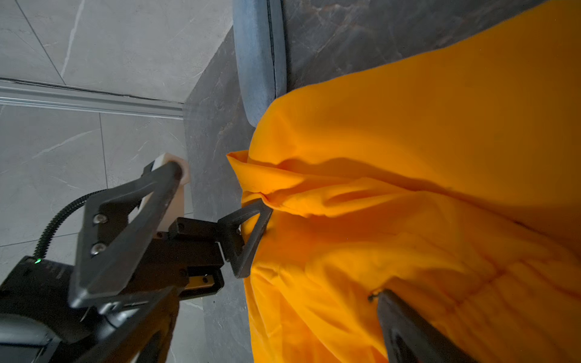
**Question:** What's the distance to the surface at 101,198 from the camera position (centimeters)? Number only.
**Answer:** 13.9

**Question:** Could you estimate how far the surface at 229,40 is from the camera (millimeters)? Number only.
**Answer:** 283

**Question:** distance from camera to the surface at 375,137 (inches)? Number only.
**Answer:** 4.5

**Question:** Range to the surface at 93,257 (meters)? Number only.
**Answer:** 0.117

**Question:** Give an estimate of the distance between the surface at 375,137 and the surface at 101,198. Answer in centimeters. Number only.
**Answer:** 18.0

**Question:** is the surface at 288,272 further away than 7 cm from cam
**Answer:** Yes.

